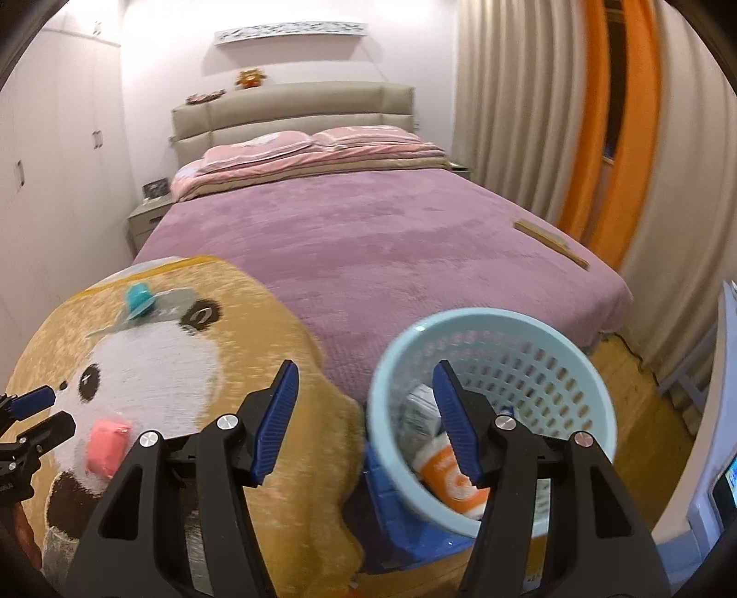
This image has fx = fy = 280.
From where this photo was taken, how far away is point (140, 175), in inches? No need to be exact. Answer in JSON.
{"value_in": 62}

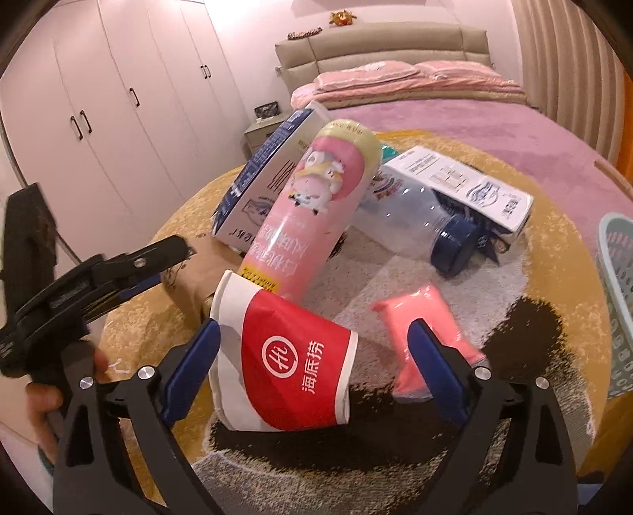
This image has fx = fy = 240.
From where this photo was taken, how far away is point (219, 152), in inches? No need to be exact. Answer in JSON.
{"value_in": 62}

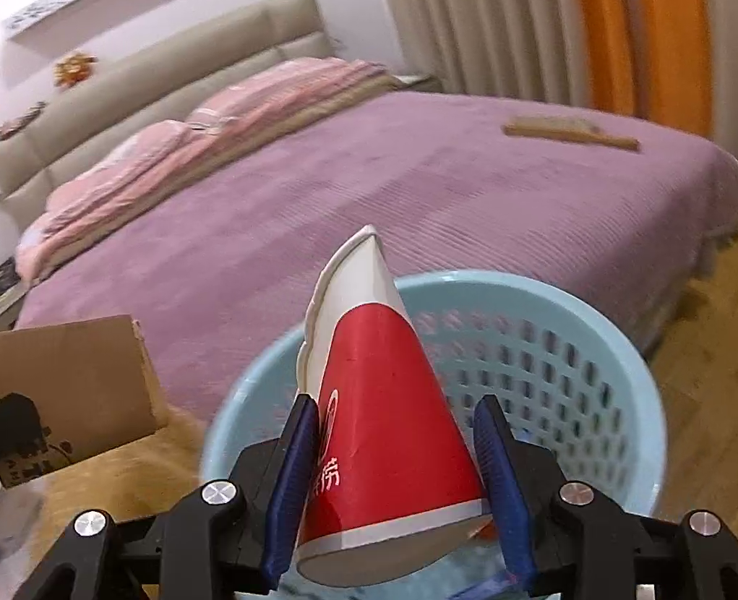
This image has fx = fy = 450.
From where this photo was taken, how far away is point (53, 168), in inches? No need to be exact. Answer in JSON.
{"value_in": 64}

